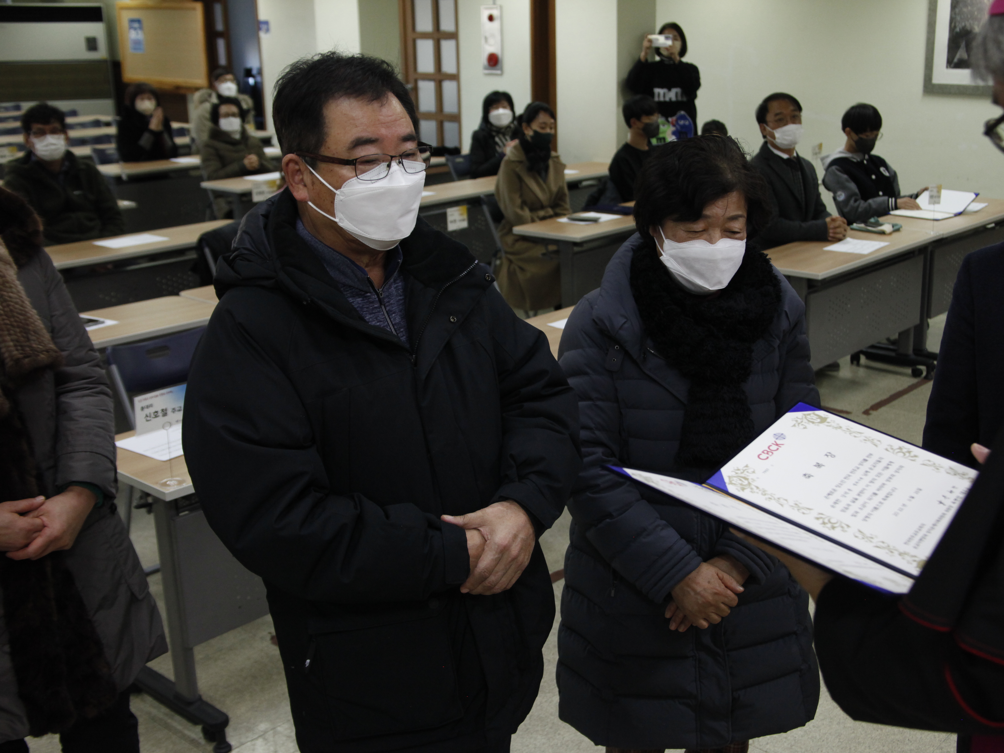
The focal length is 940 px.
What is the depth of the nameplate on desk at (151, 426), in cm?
268.2
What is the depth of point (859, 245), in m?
5.012
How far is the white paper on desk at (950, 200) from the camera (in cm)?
582.4
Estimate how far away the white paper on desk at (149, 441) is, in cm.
265.6
